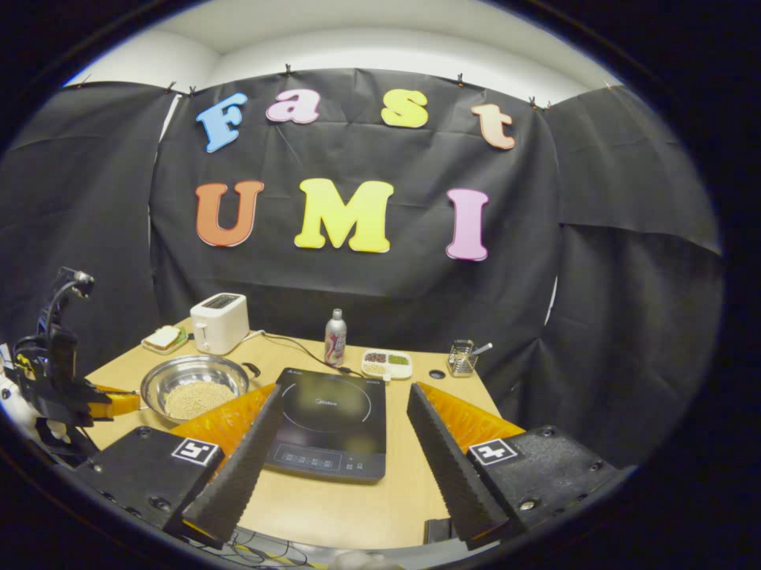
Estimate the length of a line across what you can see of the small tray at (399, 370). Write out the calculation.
Real size ~ 15.5 cm
Edges: (361, 361), (411, 366)
Size in pixels = sqrt((411 - 361)**2 + (366 - 361)**2) = 50 px
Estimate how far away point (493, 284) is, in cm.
85.0
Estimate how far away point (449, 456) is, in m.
0.070
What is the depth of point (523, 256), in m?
0.805
